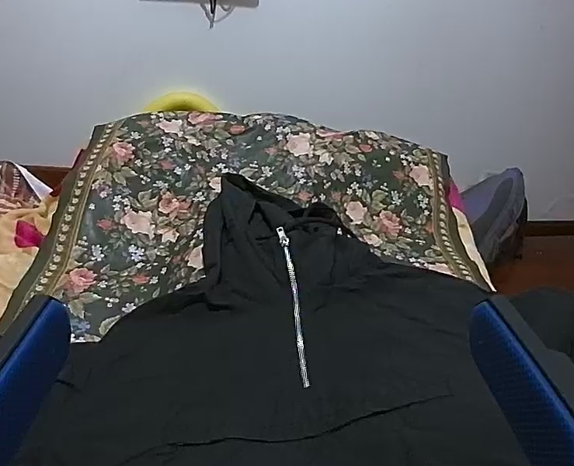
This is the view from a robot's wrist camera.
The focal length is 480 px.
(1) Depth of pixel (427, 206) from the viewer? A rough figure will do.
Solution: 93cm
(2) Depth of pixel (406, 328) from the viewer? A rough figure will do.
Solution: 48cm
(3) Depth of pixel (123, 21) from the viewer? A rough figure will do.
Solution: 144cm
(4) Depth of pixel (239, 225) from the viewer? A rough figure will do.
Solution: 61cm
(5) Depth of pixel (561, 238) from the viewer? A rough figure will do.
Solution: 203cm
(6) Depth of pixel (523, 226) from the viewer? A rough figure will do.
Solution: 174cm
